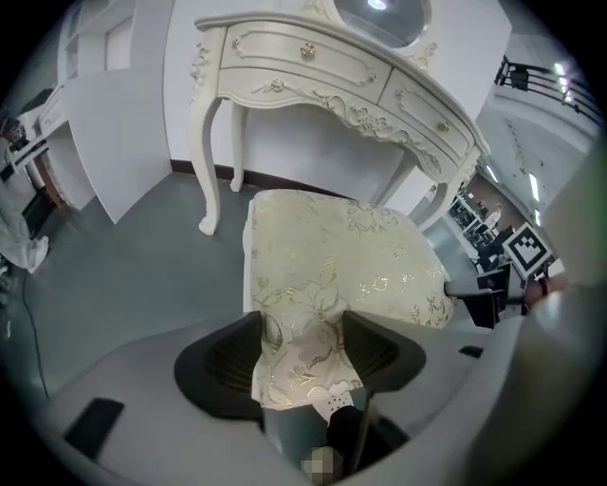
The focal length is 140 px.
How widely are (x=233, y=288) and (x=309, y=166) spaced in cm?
70.1

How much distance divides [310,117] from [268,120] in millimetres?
201

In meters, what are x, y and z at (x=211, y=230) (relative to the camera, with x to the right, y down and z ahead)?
(-0.383, -0.054, 0.562)

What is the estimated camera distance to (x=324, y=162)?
0.713 m

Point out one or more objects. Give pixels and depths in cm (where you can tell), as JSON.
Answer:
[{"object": "stool", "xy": [340, 255], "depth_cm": 12.5}, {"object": "fabric", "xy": [304, 346]}, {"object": "dressing table", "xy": [312, 67]}]

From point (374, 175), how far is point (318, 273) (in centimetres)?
85.7

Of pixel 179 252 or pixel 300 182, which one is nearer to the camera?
pixel 179 252

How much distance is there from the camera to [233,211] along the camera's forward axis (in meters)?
0.687

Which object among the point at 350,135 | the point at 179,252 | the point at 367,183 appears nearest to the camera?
the point at 179,252

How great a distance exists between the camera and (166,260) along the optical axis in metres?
0.444

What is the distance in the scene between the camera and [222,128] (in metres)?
0.562

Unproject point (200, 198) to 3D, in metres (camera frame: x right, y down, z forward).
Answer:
(-0.547, -0.243, 0.682)

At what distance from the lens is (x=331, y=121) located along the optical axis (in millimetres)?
554

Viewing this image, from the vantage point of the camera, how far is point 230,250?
0.558 m

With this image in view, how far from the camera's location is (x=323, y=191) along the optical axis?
2.729 ft

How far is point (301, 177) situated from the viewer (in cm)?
78.2

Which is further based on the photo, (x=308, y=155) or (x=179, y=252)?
(x=308, y=155)

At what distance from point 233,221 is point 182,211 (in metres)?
0.289
